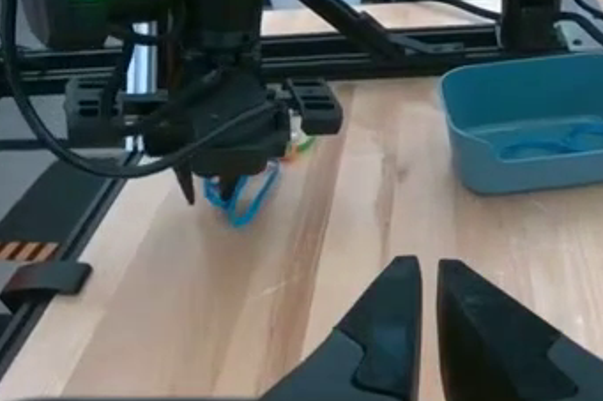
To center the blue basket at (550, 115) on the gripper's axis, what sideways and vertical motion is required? right by 134mm / down by 63mm
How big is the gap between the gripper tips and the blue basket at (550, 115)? 406mm
